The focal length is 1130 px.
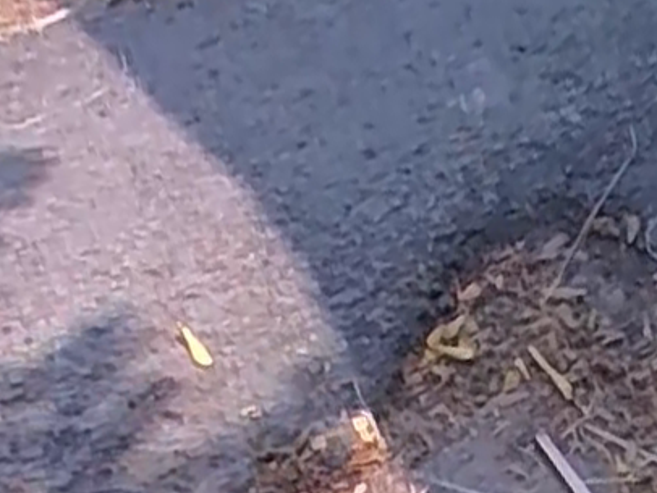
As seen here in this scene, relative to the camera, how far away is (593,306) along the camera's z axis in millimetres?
1366

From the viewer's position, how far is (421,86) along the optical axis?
1697 millimetres

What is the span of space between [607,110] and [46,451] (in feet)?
2.90

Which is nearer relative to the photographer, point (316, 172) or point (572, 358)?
point (572, 358)

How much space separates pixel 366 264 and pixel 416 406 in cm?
20.0

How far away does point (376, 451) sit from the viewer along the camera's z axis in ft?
3.98

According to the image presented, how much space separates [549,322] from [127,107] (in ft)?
2.63

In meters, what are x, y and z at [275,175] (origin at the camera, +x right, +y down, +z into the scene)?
(-0.069, -0.095, 1.543)

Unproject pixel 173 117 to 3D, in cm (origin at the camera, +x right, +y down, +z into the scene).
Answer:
(-23.3, -19.6, 176.9)

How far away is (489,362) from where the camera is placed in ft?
4.31

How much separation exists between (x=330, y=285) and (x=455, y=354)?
0.17 m

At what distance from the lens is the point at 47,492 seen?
1.19 m

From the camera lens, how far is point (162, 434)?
4.030 ft

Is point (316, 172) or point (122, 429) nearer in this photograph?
point (122, 429)

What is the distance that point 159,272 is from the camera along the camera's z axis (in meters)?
1.42

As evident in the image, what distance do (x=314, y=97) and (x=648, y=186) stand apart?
0.53 m

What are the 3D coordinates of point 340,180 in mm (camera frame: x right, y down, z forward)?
(17, -88, 1532)

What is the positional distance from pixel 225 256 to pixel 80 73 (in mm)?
722

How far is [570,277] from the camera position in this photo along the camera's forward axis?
4.592 feet

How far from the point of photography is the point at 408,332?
1.32 metres
